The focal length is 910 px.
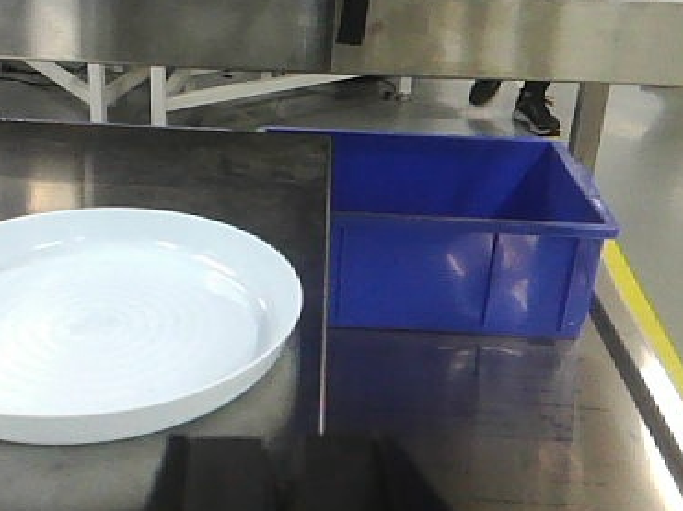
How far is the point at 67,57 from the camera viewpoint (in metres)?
0.62

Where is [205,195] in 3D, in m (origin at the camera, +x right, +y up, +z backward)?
(-0.081, 0.036, -0.539)

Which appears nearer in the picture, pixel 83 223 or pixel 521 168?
pixel 83 223

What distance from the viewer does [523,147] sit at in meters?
1.39

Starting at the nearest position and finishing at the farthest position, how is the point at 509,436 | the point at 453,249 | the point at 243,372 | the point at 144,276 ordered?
the point at 243,372, the point at 144,276, the point at 509,436, the point at 453,249

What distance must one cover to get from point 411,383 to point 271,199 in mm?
589

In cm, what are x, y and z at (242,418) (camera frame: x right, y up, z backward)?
(-3.7, -6.2, -34.3)

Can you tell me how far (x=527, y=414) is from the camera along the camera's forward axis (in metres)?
1.04

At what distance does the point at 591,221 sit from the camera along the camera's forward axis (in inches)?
45.93

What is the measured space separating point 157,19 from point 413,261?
596mm

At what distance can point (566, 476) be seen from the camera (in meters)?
0.97

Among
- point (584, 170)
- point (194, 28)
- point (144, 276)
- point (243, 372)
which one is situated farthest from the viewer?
point (584, 170)

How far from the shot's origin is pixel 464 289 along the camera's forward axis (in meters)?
1.16

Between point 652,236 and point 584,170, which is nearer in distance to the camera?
point 584,170

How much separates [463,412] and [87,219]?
0.67 meters

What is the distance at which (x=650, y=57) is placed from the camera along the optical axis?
0.63 meters

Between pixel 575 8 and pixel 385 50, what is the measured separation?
0.410 feet

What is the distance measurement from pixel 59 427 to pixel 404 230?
0.84 meters

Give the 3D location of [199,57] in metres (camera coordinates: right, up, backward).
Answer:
(-0.098, 0.138, -0.624)

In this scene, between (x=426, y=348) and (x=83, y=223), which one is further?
(x=426, y=348)

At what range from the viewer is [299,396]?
0.36m

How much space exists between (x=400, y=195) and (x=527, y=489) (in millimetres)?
578

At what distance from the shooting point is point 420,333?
116.5 cm
